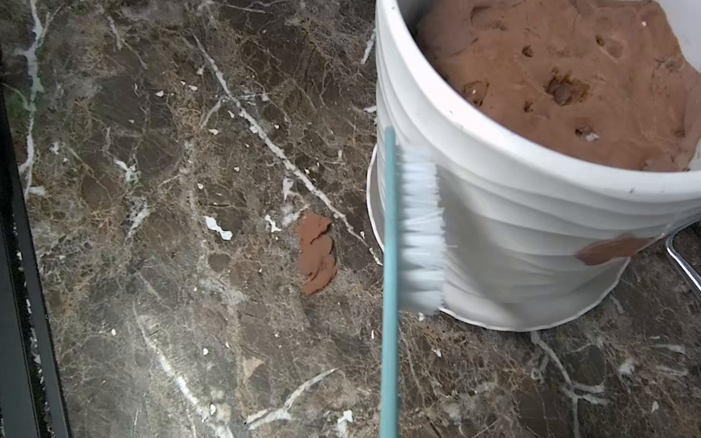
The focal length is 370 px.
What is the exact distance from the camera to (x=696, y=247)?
29.3 cm

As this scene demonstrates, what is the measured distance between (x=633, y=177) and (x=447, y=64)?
0.118m

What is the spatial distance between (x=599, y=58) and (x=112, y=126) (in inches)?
15.51

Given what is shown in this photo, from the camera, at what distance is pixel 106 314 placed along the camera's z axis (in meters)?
0.300

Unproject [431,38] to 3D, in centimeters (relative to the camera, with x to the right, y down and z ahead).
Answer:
(4.6, -9.0, 21.6)

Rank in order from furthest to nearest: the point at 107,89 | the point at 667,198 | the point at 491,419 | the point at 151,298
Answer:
the point at 107,89 > the point at 151,298 > the point at 491,419 > the point at 667,198

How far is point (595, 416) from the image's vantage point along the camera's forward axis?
24.1 centimetres

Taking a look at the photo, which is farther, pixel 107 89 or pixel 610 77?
pixel 107 89

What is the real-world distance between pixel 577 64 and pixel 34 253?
1.358 ft

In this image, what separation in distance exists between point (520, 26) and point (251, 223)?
0.234 m

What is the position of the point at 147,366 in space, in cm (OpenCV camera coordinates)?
(-14.9, 10.3, 28.0)

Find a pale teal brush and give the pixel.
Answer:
(391, 336)

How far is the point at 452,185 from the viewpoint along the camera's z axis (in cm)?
15.5

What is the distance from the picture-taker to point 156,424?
0.261 meters

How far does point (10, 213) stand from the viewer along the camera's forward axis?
34.8 centimetres

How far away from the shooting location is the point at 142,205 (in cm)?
34.1

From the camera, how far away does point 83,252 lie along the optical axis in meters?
0.324

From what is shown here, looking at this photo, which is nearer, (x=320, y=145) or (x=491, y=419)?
(x=491, y=419)
